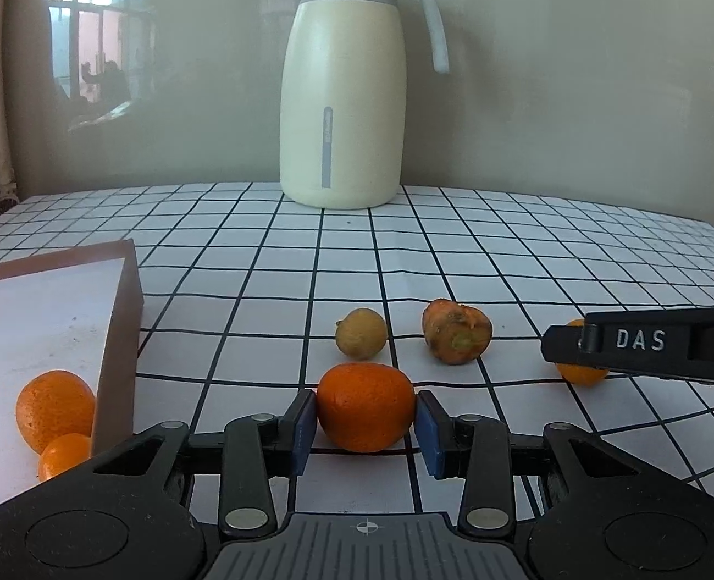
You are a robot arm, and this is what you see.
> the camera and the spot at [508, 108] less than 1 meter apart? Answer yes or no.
yes
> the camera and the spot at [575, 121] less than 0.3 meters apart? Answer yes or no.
no
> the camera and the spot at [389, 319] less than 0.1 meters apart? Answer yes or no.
no
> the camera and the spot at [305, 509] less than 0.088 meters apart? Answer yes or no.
no
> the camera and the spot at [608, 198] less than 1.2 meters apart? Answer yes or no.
yes
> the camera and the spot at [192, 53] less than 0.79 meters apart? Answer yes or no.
yes
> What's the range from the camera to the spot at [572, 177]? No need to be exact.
Looks like 0.54 meters.
